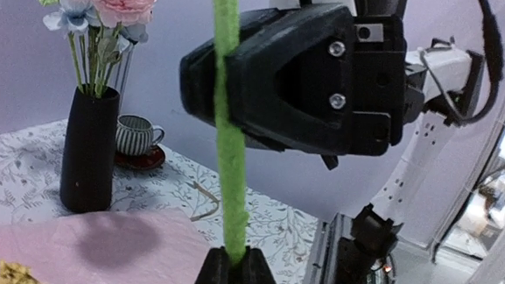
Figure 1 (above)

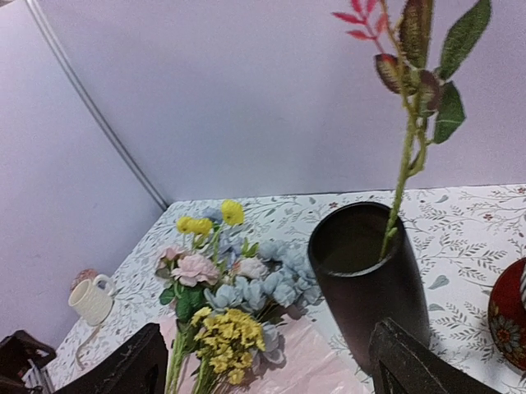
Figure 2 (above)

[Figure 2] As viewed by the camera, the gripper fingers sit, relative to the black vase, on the left.
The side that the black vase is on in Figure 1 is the left.
